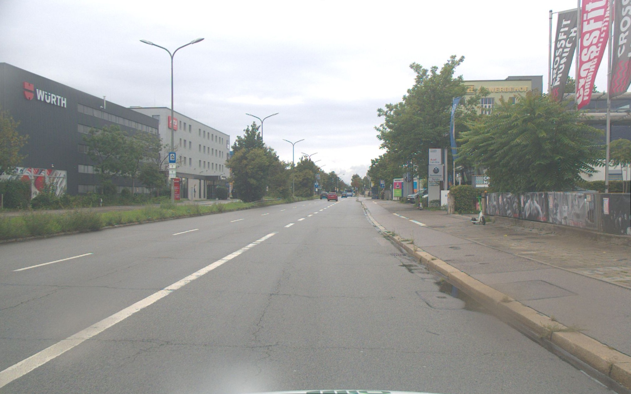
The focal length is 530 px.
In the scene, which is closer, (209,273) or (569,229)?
(209,273)

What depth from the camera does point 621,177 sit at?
1617 inches

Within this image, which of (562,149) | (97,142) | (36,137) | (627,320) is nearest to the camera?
(627,320)

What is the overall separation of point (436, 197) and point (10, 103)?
3921 centimetres

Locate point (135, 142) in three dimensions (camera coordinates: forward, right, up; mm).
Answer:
(69155, -24115, 6335)

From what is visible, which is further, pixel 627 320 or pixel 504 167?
pixel 504 167

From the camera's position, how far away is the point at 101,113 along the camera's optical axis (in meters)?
65.0

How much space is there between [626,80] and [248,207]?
37939 millimetres

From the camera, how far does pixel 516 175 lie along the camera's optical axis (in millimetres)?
20778

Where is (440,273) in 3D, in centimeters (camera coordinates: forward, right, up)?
(1111, 250, -159)

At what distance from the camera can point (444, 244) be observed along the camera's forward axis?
16.2m

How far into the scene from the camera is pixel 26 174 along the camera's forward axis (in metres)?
50.5

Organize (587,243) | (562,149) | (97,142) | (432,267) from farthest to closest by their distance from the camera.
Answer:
(97,142), (562,149), (587,243), (432,267)

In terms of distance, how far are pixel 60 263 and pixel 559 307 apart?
414 inches

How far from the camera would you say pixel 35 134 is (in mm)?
51847

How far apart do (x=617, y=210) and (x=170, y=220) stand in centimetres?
2142

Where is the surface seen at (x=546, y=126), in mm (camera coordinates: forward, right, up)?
(17242, 7332, 2090)

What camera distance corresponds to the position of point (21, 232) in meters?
15.5

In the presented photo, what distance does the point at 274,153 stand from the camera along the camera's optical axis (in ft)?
183

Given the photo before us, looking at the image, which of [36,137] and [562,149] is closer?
[562,149]

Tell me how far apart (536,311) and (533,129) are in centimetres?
1231

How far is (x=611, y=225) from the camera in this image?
13.6 meters

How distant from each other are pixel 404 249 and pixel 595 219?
17.4 feet
